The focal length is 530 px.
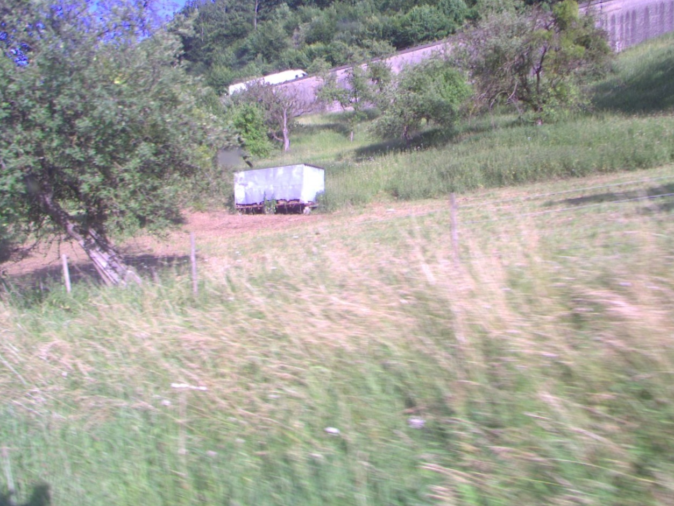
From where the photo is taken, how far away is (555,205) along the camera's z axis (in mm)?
15769

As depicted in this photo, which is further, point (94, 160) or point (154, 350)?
point (94, 160)

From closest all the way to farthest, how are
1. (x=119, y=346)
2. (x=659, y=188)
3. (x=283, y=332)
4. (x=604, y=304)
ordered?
(x=604, y=304), (x=283, y=332), (x=119, y=346), (x=659, y=188)

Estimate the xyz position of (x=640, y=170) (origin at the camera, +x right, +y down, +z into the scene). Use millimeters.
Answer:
(12426, -3235, 21189)

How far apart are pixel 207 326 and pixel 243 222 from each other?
2246 centimetres

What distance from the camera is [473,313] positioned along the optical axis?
412 centimetres

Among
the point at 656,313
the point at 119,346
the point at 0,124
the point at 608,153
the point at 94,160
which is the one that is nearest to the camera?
the point at 656,313

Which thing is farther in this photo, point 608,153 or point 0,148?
point 608,153

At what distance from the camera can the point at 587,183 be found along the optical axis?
2022 cm

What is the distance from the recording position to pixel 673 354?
133 inches

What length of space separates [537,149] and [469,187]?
156 inches

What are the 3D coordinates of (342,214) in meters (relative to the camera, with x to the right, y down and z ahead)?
(0.27, -1.82, 26.02)

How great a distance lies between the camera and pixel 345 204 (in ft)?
94.6

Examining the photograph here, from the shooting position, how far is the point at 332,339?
398cm

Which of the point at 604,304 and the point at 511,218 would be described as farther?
the point at 511,218

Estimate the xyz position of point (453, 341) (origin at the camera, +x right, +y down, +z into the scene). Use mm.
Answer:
(960, 697, 4289)

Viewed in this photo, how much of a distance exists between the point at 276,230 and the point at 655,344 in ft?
71.4

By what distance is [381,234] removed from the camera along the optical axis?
17.1m

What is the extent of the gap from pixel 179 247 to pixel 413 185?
1211 cm

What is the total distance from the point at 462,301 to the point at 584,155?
74.3 feet

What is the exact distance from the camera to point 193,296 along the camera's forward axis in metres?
8.00

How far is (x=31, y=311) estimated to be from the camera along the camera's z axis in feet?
27.8

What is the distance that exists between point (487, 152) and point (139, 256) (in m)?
17.7
